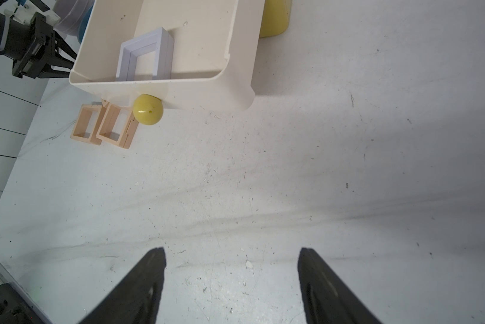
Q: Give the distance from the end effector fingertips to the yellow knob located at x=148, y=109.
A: 5.9 in
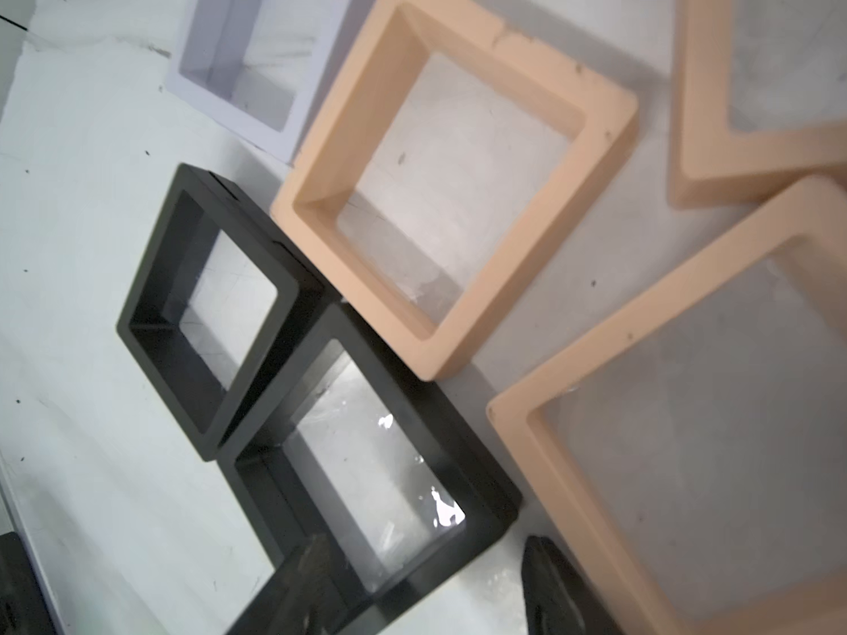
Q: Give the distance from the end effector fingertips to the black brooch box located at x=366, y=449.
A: 1.5 in
